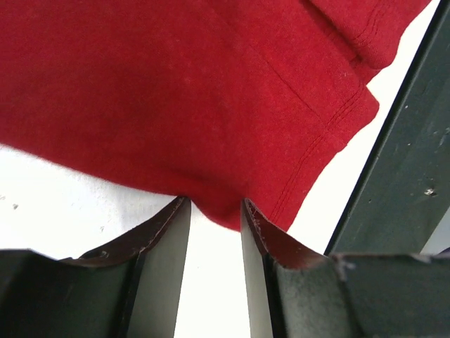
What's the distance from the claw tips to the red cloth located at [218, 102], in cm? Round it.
5 cm
